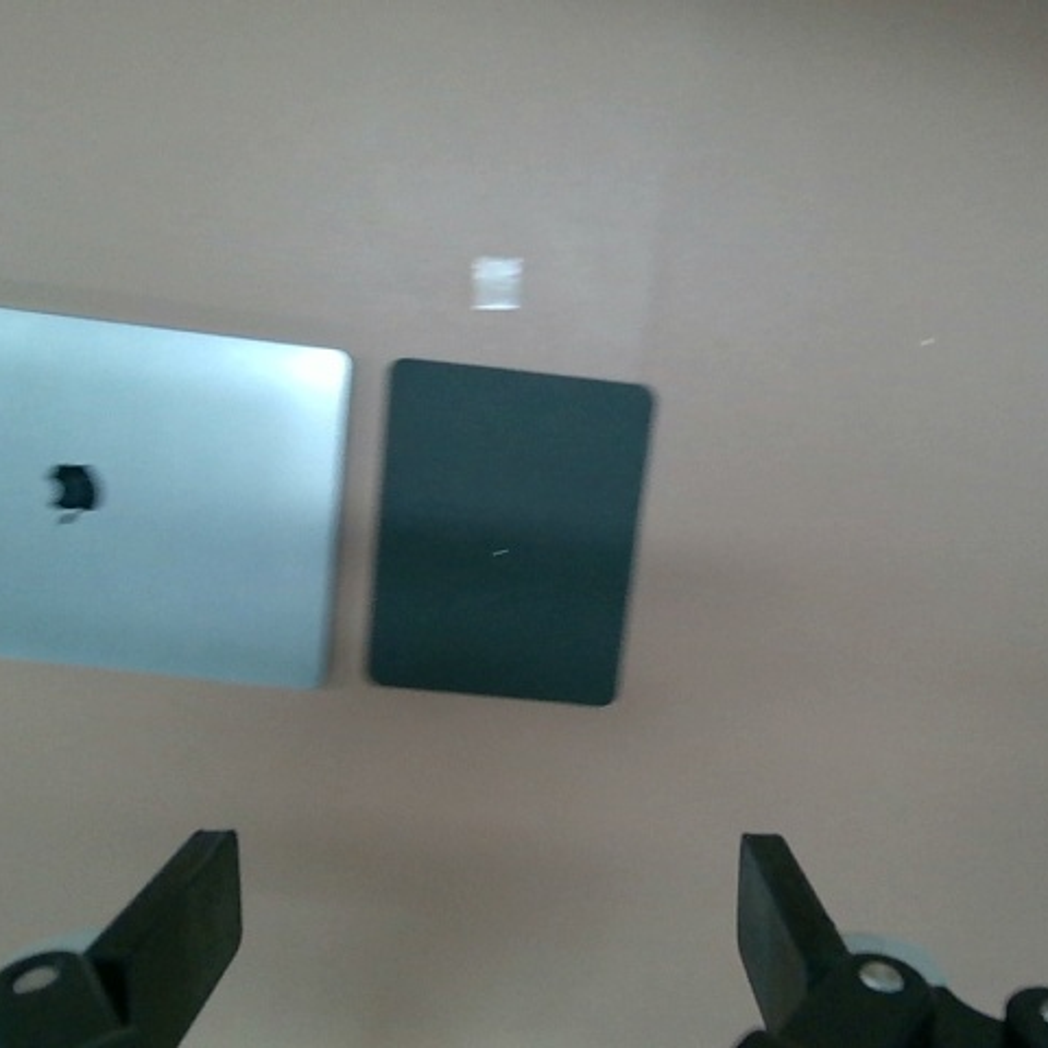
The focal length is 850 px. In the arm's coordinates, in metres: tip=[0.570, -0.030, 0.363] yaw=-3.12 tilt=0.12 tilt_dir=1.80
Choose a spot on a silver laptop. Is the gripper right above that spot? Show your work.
Silver laptop: at (88, 492)
Going straight down, the gripper lands at: (511, 511)
Error right in the picture ≈ -0.252 m
Error up in the picture ≈ 0.021 m
Picture right, in the arm's axes = (cos(yaw), sin(yaw)) = (cos(-3.12), sin(-3.12)) = (-1.000, -0.022)
Picture up, in the arm's axes = (-sin(yaw), cos(yaw)) = (0.022, -1.000)
Move = error right × picture right + error up × picture up = -0.252 × (-1.000, -0.022) + 0.021 × (0.022, -1.000) = (0.252, -0.015) m
Goal = tip + move = (0.570, -0.030) + (0.252, -0.015) = (0.822, -0.045) m
Distance to move = √(0.252² + (-0.015)²) = 0.252 m
Lined up (within 0.02 m)? 0.252 ≥ 0.02, so no
